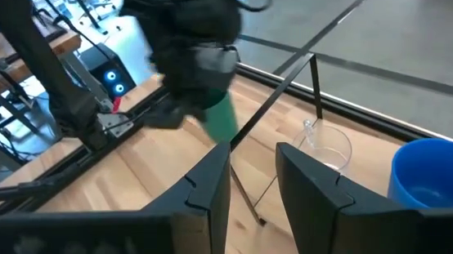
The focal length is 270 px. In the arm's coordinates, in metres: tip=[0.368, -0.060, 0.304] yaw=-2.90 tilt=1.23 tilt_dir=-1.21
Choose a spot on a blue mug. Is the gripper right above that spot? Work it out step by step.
Blue mug: pixel (443, 177)
Going straight down, the gripper lands: below the image
Offset right in the image: about 0.162 m
Offset up in the image: about 0.100 m
Image right, in the arm's axes = (cos(yaw), sin(yaw)) = (cos(-2.90), sin(-2.90)) = (-0.971, -0.239)
Image up, in the arm's axes = (-sin(yaw), cos(yaw)) = (0.239, -0.971)
Move = offset right * image right + offset up * image up = 0.162 * (-0.971, -0.239) + 0.100 * (0.239, -0.971) = (-0.133, -0.136) m
Goal = tip + move = (0.368, -0.060) + (-0.133, -0.136) = (0.235, -0.196) m
Distance to move = sqrt((-0.133)^2 + (-0.136)^2) = 0.190 m
Lined up (within 0.02 m)? 0.190 >= 0.02, so no
